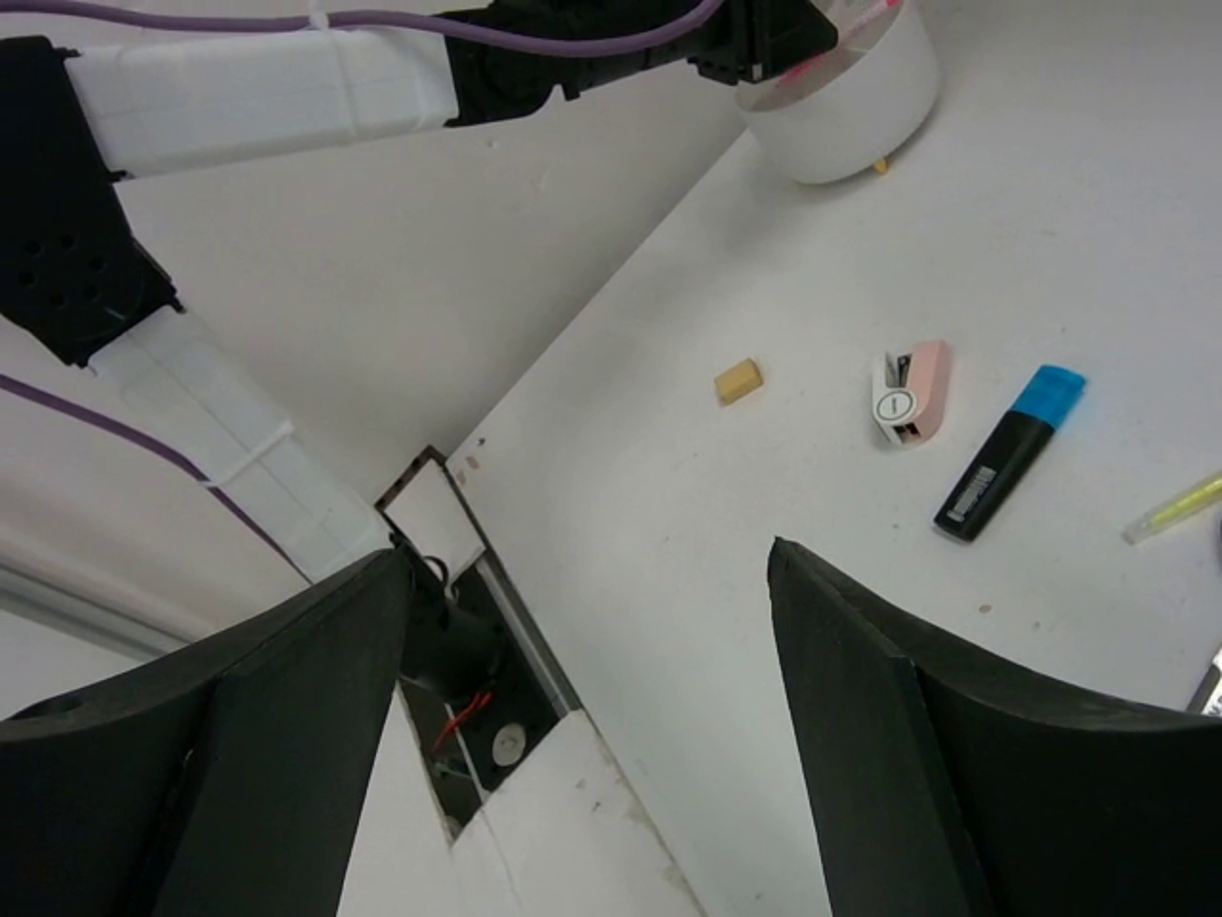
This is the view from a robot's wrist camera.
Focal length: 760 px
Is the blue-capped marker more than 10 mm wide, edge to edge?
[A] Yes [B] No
A
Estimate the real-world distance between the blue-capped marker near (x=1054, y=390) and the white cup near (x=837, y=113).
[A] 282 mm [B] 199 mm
A
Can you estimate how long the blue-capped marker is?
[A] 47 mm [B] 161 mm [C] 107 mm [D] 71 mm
C
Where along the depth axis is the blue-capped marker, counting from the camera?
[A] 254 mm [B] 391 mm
B
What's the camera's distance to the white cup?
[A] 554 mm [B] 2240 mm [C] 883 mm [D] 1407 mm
A
